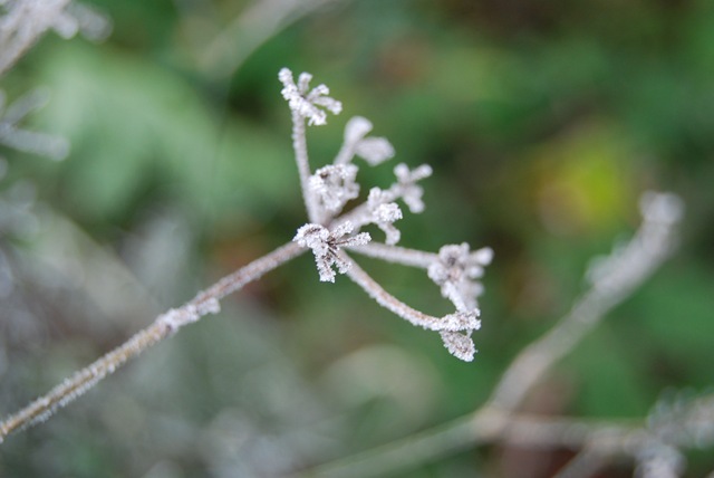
Q1. What depth does the camera see the frost-covered flower cluster near (378,213) at?
[1] 79.3cm
[2] 38.0cm
[3] 18.2cm
[4] 8.7cm
A1. [3]

Q2. Along the viewing direction, how far away is the thin branch near (405,308)?
[1] 17.8cm
[2] 58.4cm
[3] 32.2cm
[4] 105.9cm
A2. [1]

Q3. How far off is the point at (310,94) from whoever took this picture?
[1] 66.7cm
[2] 9.7cm
[3] 18.5cm
[4] 35.1cm
A3. [3]

